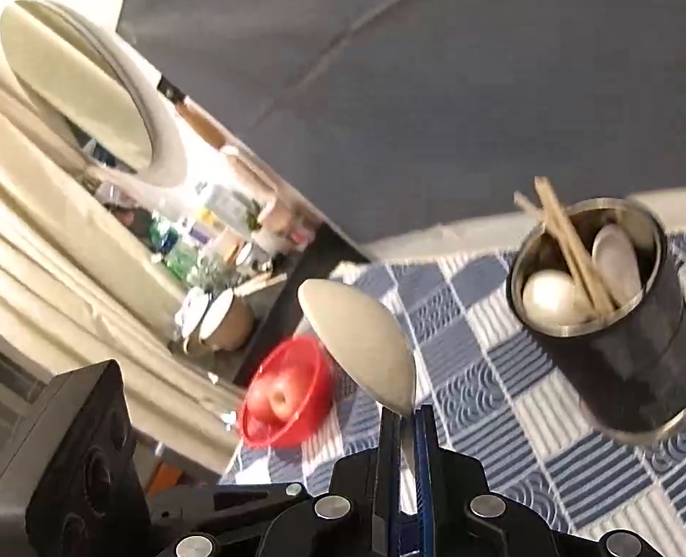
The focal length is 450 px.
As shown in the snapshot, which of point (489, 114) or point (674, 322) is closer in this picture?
point (674, 322)

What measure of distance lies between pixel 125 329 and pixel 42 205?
439 mm

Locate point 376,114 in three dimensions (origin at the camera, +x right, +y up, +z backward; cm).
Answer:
(3.8, 20.5, -52.9)

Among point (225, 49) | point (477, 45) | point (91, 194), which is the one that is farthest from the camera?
point (91, 194)

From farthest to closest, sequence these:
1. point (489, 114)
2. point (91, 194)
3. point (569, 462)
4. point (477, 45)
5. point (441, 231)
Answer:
point (91, 194), point (441, 231), point (489, 114), point (477, 45), point (569, 462)

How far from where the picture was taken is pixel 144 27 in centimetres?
57.8

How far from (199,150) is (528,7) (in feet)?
2.210

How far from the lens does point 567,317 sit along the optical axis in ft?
0.831

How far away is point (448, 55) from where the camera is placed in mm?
398

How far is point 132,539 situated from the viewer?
0.409 ft

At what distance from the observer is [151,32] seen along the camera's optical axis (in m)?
0.586

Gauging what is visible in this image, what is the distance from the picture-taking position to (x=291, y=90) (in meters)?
0.568

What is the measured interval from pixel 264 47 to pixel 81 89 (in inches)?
37.06

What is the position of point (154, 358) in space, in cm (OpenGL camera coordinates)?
(-54.0, -21.6, -117.3)

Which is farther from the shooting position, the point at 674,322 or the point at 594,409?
the point at 594,409

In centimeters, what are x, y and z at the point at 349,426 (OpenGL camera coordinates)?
(0.6, -18.6, -54.2)

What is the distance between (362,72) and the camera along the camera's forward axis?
0.477 metres

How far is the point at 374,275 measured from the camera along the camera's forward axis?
0.718m

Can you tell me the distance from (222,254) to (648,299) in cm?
96.6

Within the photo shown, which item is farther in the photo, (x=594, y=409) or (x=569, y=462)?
(x=569, y=462)

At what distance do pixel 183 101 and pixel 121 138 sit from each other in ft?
1.983

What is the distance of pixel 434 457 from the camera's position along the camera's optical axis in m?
0.099

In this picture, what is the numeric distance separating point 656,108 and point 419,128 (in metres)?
0.279
